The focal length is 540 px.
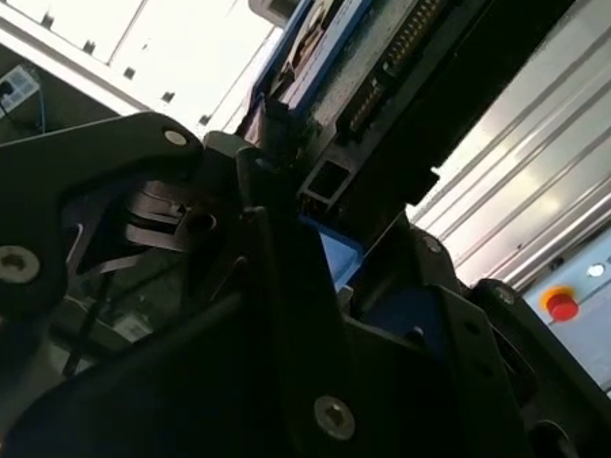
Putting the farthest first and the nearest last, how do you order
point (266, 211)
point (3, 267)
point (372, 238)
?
point (372, 238) → point (266, 211) → point (3, 267)

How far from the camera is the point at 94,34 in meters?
0.452

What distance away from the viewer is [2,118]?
1369 mm

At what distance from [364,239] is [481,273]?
0.531 m

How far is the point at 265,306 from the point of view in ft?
0.270

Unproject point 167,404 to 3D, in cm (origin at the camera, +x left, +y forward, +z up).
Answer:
(1.7, 6.8, -2.2)

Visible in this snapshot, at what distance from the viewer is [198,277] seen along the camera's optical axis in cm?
11.1

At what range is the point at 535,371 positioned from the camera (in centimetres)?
11.2

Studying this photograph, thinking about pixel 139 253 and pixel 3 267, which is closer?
pixel 3 267

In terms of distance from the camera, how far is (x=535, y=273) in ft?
2.034

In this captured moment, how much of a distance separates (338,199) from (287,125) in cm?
3.5

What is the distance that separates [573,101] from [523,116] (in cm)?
4.6

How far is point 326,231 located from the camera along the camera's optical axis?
121 mm

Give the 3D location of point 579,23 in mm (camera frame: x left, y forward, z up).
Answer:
(-234, 455, 176)

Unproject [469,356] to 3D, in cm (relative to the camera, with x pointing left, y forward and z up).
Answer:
(-2.8, 9.4, -2.1)

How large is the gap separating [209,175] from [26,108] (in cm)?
146.0

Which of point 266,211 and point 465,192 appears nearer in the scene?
point 266,211

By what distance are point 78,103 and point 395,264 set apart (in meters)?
1.413

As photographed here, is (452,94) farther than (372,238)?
No

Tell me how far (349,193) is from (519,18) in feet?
0.156

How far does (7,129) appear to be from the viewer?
4.561ft

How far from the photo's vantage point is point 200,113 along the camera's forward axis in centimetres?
49.9

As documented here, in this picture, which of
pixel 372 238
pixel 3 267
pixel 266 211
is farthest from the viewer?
pixel 372 238
